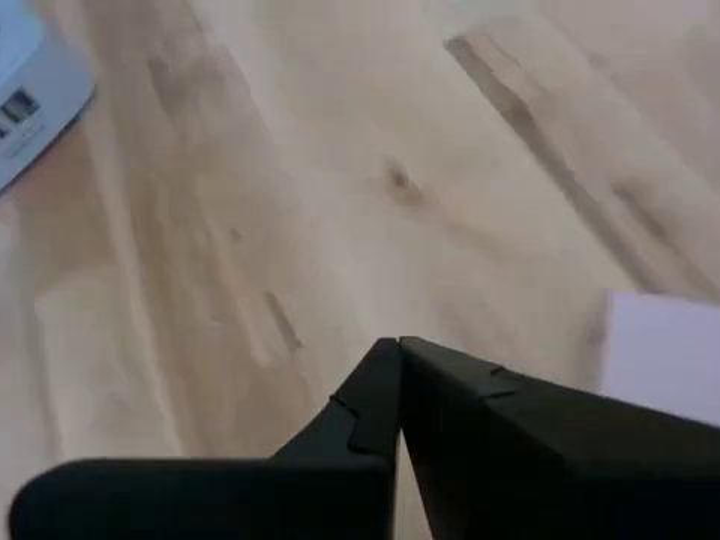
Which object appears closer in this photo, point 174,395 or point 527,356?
point 527,356

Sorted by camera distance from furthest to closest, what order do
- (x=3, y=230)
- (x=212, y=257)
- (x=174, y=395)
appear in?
(x=3, y=230) → (x=212, y=257) → (x=174, y=395)

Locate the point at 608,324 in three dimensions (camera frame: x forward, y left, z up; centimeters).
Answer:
(16.5, -8.4, -1.8)

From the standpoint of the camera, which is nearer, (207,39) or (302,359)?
(302,359)

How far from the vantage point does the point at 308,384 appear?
17.9cm

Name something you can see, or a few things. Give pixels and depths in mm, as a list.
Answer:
- pale box (699, 360): 155 mm

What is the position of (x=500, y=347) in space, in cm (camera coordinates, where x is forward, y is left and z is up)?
(17.0, -4.9, -2.7)

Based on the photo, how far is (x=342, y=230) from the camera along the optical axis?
20.0 cm

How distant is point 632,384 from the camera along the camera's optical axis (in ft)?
0.51

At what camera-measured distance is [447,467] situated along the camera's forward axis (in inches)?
2.80

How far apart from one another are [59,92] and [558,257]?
25.1 cm

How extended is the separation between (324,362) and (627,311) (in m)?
0.11

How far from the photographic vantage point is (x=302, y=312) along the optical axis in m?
0.19

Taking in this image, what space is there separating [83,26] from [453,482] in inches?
13.29

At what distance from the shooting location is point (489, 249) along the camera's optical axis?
0.18m

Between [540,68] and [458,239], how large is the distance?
0.09m

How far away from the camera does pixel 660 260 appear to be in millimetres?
169

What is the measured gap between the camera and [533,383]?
74mm
